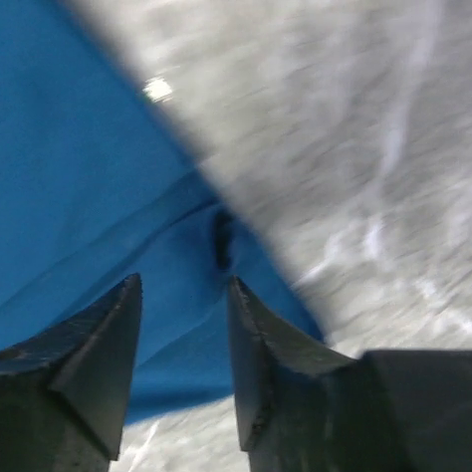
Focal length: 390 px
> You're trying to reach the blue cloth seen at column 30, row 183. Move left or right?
Left
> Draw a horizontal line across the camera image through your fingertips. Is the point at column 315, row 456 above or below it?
Below
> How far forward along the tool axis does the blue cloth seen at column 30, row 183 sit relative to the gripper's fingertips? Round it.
5 centimetres
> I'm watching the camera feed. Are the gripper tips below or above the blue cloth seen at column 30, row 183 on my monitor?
Below
